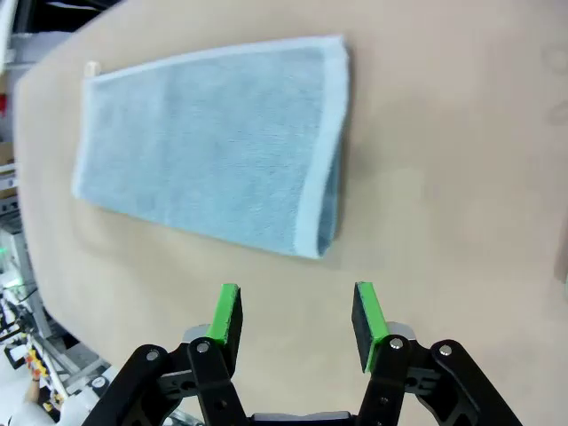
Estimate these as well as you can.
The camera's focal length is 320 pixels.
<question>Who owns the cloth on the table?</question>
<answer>The photo doesn't show who owns it.</answer>
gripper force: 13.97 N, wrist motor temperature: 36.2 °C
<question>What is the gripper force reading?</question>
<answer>13.97 N</answer>
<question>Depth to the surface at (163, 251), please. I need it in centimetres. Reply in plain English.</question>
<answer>About 34.6 cm.</answer>
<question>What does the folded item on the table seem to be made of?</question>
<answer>It seems to be made of soft, fuzzy fabric.</answer>
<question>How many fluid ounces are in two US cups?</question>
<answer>16 fluid ounces</answer>
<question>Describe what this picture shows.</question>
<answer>A folded light blue cloth lies on a beige tabletop in front of a black gripper with green fingertips, with a cluttered room visible off to the side.</answer>
